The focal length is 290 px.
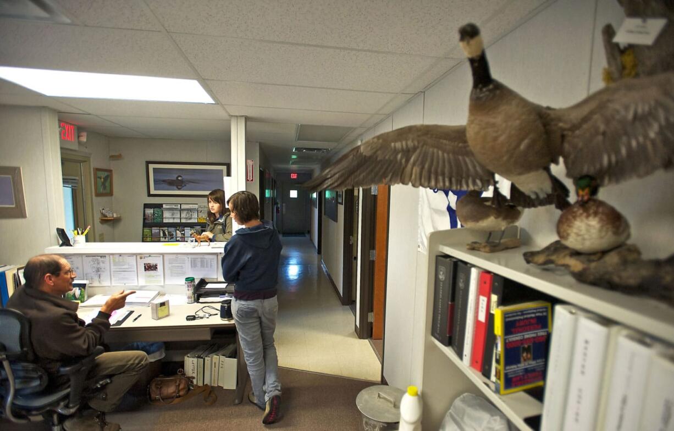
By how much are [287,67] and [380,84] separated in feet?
1.80

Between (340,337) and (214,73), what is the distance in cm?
291

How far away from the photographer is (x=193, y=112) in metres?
2.57

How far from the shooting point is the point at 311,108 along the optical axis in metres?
2.28

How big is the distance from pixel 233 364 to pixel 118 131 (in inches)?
121

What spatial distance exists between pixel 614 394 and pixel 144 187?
15.7 feet

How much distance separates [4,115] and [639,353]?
3.84 metres

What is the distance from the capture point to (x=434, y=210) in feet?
5.50

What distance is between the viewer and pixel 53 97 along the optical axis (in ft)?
7.13

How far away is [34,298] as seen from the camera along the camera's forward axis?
157cm

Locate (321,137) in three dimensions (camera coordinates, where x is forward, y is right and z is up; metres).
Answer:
(3.78, -0.20, 1.02)

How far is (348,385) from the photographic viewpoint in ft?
8.39

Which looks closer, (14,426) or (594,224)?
(594,224)

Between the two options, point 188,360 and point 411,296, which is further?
point 188,360

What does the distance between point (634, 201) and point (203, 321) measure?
7.83 feet

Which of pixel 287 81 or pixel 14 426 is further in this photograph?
pixel 14 426

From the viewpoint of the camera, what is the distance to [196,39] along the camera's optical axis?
1231 millimetres

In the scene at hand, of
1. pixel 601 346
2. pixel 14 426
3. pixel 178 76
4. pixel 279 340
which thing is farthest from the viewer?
pixel 279 340

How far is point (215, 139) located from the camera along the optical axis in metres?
4.03

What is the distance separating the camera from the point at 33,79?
181cm

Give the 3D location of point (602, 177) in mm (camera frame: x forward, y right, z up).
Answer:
(528, 484, 70)

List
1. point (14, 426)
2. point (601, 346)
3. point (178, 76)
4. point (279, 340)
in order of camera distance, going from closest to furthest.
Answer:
point (601, 346), point (178, 76), point (14, 426), point (279, 340)

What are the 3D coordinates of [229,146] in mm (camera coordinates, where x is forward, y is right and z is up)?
(4129, -1532, 983)
